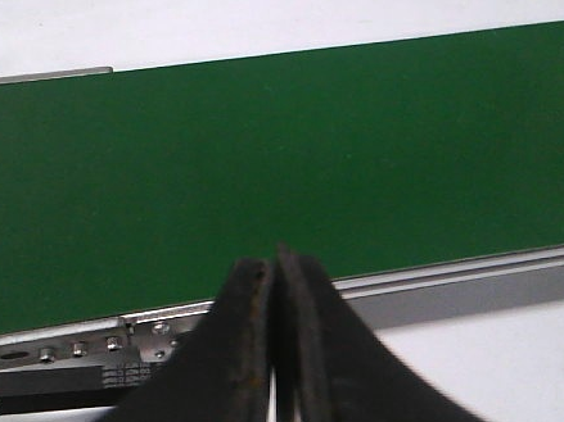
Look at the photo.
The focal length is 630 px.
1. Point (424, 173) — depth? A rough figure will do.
About 13 in.
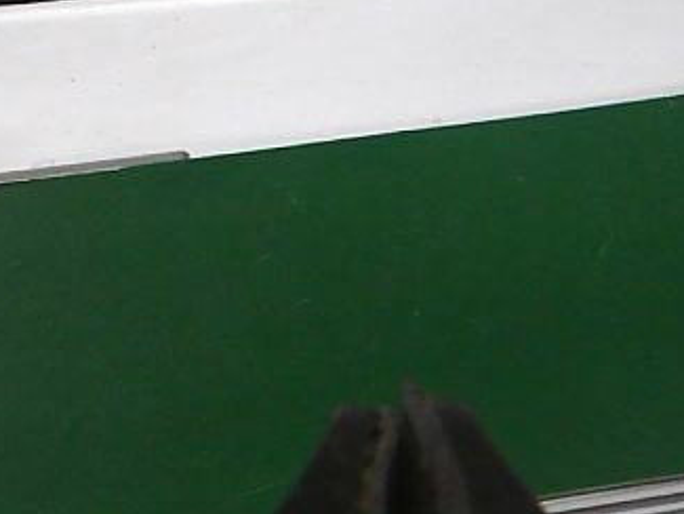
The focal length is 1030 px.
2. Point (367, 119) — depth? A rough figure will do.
About 19 in.
